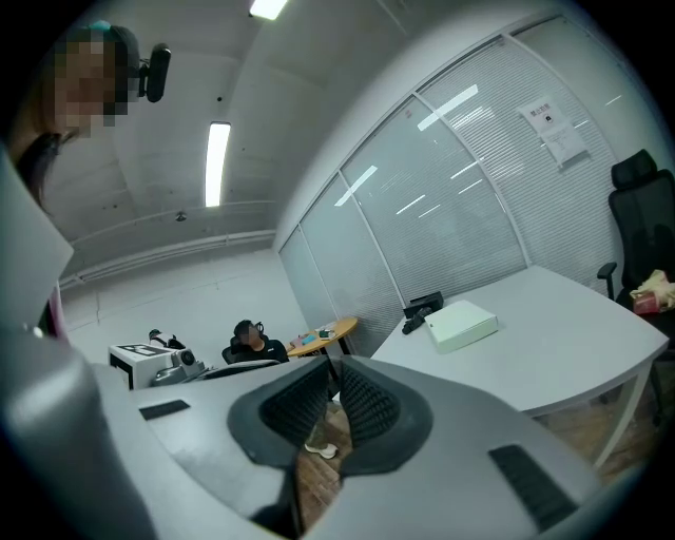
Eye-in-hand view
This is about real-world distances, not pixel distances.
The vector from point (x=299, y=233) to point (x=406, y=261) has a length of 5.5 feet.
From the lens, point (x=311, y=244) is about 7.2 feet away.
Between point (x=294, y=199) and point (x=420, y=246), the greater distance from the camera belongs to point (x=294, y=199).
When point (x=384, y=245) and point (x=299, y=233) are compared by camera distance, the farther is point (x=299, y=233).
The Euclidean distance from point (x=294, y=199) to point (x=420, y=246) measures 6.2 feet.
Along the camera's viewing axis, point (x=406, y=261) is 4.3 feet out.
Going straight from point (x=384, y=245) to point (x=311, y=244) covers 3.6 feet.
